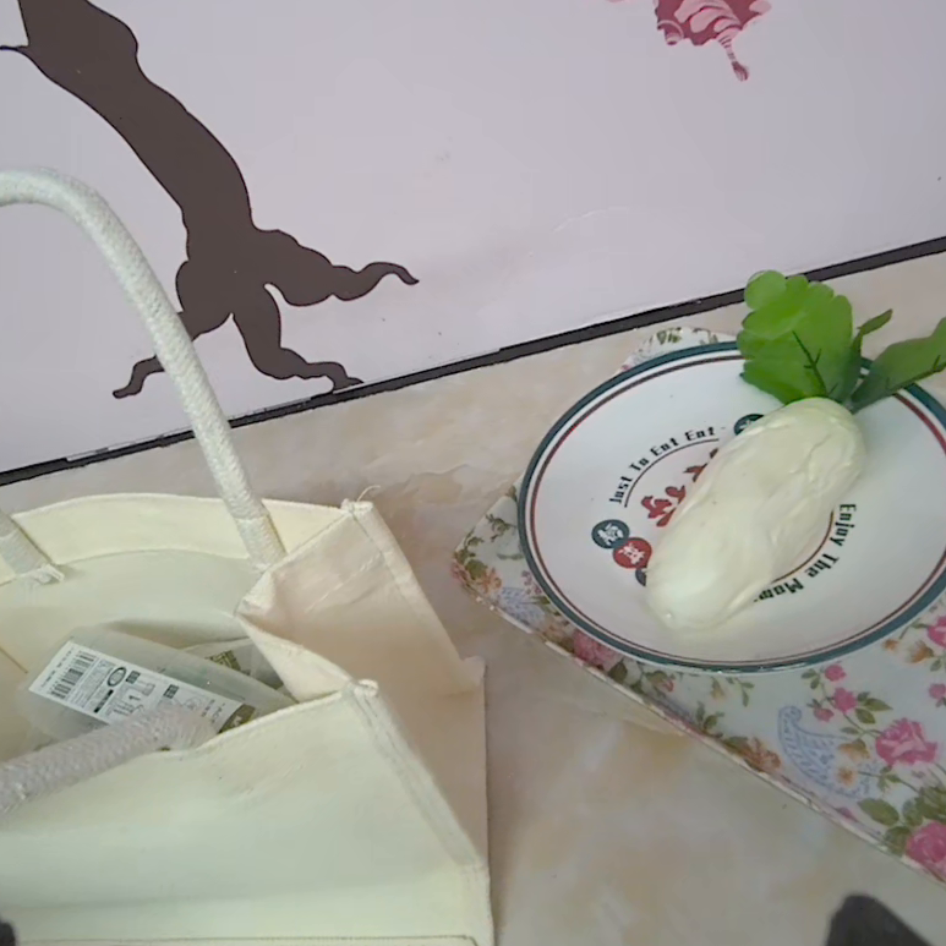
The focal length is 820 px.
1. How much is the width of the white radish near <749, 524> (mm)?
About 56 mm.
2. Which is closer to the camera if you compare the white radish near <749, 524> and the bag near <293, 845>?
The bag.
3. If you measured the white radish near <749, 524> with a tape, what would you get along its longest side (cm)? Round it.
It's about 12 cm long.
